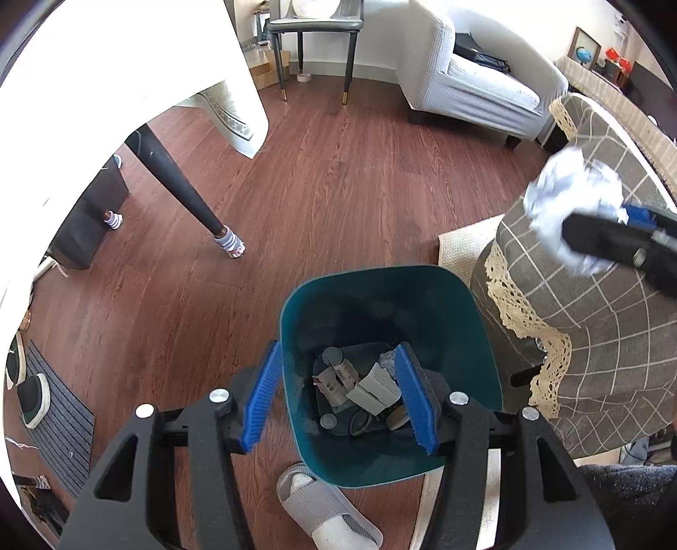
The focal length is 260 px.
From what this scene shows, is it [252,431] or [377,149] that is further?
[377,149]

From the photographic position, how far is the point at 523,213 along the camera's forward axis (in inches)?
8.79

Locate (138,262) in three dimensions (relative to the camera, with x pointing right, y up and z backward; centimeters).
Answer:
(-57.7, 5.4, -59.5)

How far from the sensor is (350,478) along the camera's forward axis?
0.663ft

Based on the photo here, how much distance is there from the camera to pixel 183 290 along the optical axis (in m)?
0.566

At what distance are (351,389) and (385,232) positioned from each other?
0.407m

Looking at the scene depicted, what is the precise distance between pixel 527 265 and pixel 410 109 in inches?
44.50

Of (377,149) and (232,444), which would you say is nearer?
(232,444)

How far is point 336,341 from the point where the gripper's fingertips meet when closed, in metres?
0.360

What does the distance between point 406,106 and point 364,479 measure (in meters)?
1.405

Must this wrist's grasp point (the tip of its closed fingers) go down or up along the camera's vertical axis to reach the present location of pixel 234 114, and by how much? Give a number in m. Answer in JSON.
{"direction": "up", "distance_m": 0.270}

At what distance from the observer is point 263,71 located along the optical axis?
1.124 metres

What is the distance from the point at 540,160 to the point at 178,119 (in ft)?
6.521

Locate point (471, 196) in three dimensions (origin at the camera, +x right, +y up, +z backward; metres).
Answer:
(0.460, 0.284, -0.766)

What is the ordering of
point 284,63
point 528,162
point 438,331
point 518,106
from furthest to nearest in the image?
point 284,63
point 528,162
point 518,106
point 438,331

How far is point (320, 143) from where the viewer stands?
84.7 cm

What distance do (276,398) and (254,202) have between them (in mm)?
528

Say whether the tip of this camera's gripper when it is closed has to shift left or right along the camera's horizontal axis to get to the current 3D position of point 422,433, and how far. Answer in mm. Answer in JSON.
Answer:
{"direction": "right", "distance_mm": 28}

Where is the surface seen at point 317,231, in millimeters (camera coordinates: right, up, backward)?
(-47, 127, -660)

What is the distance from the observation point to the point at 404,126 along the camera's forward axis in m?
0.946

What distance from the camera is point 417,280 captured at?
0.311 meters

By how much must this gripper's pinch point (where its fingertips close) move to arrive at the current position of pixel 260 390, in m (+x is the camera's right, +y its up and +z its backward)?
(-0.027, -0.005, 0.045)

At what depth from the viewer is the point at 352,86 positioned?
115.2 cm

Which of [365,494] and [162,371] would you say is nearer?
[365,494]

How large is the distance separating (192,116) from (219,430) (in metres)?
1.478

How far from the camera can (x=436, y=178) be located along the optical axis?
2.587 feet

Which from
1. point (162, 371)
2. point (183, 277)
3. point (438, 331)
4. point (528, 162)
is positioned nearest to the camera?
point (438, 331)
